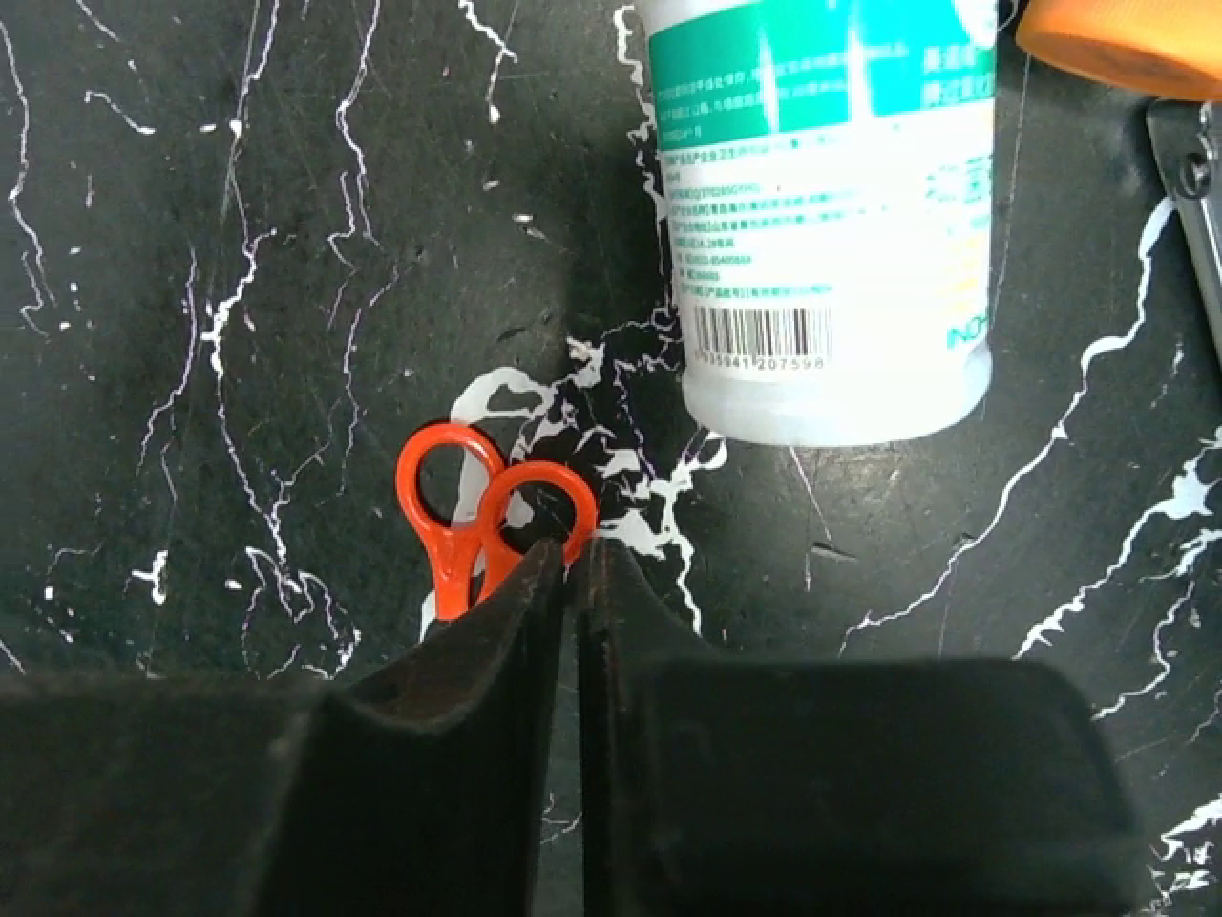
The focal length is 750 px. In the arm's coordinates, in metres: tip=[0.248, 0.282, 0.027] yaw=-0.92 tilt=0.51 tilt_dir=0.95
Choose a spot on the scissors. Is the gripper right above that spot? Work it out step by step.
Scissors: at (474, 512)
Where the gripper would land: (580, 528)
Offset right in the image ≈ -0.024 m
Offset up in the image ≈ 0.002 m
Image right, in the arm's axes = (cos(yaw), sin(yaw)) = (cos(-0.92), sin(-0.92)) = (0.606, -0.796)
Image up, in the arm's axes = (-sin(yaw), cos(yaw)) = (0.796, 0.606)
Move = offset right × image right + offset up × image up = -0.024 × (0.606, -0.796) + 0.002 × (0.796, 0.606) = (-0.013, 0.020) m
New position = tip + move = (0.248, 0.282) + (-0.013, 0.020) = (0.235, 0.302) m
Distance to move = √((-0.013)² + 0.020²) = 0.024 m
Lined up (within 0.02 m)? 0.024 ≥ 0.02, so no
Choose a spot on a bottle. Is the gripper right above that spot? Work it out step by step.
Bottle: at (821, 211)
Where the gripper would land: (580, 528)
Offset right in the image ≈ 0.036 m
Offset up in the image ≈ 0.068 m
Image right, in the arm's axes = (cos(yaw), sin(yaw)) = (cos(-0.92), sin(-0.92)) = (0.606, -0.796)
Image up, in the arm's axes = (-sin(yaw), cos(yaw)) = (0.796, 0.606)
Move = offset right × image right + offset up × image up = 0.036 × (0.606, -0.796) + 0.068 × (0.796, 0.606) = (0.076, 0.013) m
New position = tip + move = (0.248, 0.282) + (0.076, 0.013) = (0.324, 0.295) m
Distance to move = √(0.076² + 0.013²) = 0.077 m
Lined up (within 0.02 m)? 0.077 ≥ 0.02, so no
